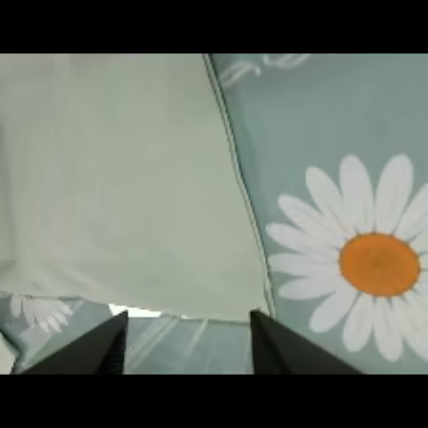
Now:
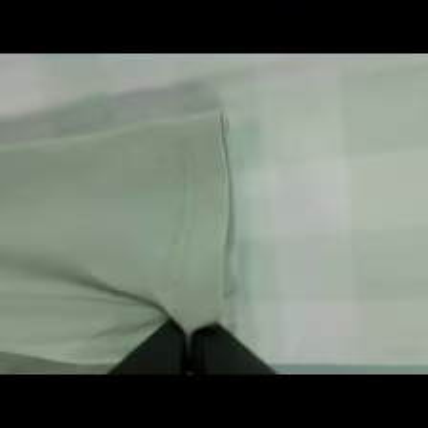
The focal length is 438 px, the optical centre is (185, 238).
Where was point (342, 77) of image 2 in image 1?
out of view
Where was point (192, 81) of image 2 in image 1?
out of view
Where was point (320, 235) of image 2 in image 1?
out of view
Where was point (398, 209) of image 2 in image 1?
out of view
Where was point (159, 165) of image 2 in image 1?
out of view
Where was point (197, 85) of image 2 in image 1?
out of view
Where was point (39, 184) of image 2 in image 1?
out of view
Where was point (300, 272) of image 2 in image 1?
out of view
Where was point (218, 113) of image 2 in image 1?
out of view
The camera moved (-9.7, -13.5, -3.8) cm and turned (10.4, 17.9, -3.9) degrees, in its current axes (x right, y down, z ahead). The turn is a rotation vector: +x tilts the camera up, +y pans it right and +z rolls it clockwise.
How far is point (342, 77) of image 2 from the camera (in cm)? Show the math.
Same point in image 1: out of view, so can't triangulate
Depth ≈ 21.1 cm
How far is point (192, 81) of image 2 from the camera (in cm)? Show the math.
Same point in image 1: out of view, so can't triangulate
Depth ≈ 22.9 cm
